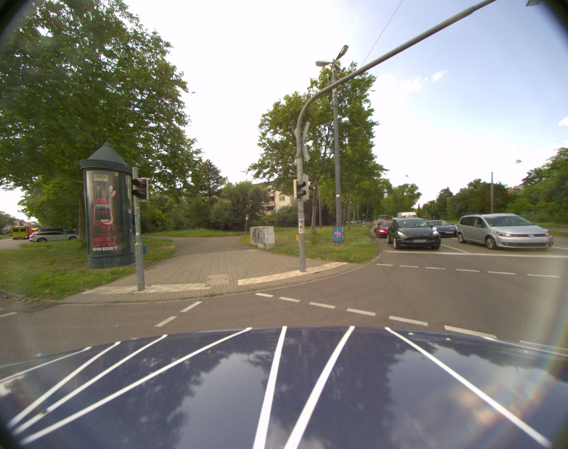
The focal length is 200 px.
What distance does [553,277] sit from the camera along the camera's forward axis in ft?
17.3

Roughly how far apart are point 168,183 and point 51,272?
884cm

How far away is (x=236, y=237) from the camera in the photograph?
24.8 metres

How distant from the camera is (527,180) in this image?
1936 inches

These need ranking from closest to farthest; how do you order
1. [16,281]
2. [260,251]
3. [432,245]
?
[16,281] < [432,245] < [260,251]

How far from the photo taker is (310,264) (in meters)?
7.96

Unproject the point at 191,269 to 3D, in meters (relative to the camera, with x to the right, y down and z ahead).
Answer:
(-3.91, 1.76, 8.31)

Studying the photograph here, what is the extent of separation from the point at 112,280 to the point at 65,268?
4467 mm

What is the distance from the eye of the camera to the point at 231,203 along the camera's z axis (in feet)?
104

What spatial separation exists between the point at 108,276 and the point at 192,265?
289cm

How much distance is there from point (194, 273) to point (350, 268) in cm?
573

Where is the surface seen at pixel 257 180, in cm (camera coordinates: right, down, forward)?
(-219, -371, 1590)

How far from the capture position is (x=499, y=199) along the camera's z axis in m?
45.3

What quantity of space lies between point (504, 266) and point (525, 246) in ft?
9.63

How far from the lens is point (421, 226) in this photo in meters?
11.5

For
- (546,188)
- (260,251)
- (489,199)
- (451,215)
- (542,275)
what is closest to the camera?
(542,275)

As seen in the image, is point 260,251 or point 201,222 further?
point 201,222

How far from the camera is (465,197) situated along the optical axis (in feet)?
180

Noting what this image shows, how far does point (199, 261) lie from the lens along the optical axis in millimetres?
10117

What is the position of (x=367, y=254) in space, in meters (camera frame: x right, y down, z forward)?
(3.67, 1.25, 8.88)

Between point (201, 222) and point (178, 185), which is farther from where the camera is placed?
point (201, 222)

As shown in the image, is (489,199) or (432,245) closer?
(432,245)

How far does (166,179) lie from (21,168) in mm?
11722
